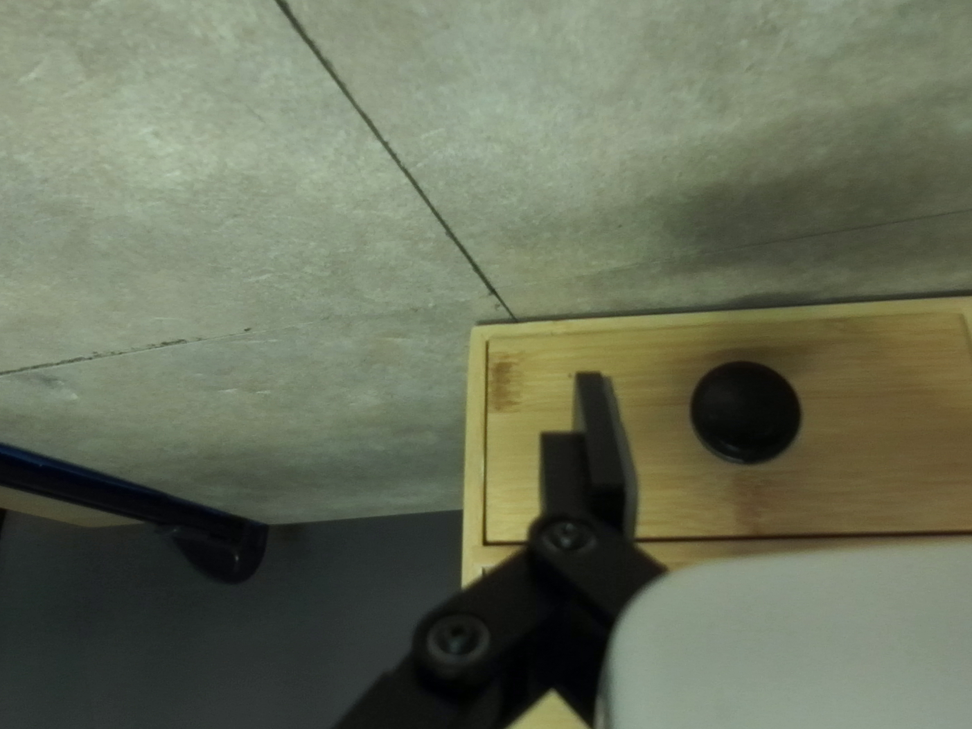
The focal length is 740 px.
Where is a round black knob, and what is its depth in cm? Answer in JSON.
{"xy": [746, 404], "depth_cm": 21.2}
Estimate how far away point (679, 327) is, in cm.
25.0
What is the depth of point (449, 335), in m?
0.276
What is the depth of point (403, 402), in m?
0.342
